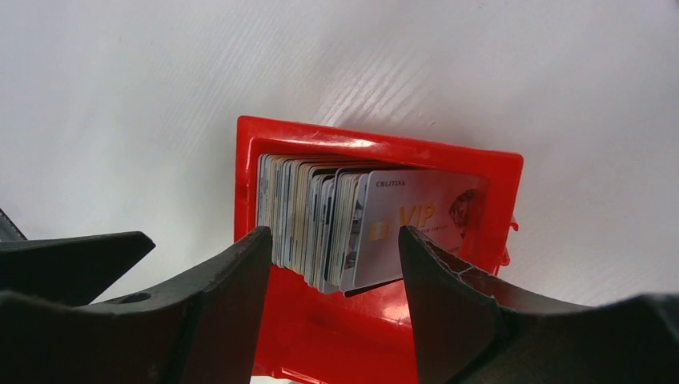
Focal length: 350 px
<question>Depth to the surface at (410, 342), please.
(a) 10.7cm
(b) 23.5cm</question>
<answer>(b) 23.5cm</answer>
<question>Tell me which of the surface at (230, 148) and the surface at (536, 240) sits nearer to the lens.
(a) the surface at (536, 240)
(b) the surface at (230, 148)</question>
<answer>(a) the surface at (536, 240)</answer>
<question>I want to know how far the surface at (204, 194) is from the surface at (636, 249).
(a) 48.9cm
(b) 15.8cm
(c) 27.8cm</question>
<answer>(c) 27.8cm</answer>
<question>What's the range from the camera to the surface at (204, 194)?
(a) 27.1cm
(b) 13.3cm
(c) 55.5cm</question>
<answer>(a) 27.1cm</answer>
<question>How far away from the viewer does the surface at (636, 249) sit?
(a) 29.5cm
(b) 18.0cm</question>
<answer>(b) 18.0cm</answer>
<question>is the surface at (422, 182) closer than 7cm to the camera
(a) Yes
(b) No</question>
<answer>(b) No</answer>
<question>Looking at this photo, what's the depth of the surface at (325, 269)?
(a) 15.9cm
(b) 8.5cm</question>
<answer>(a) 15.9cm</answer>
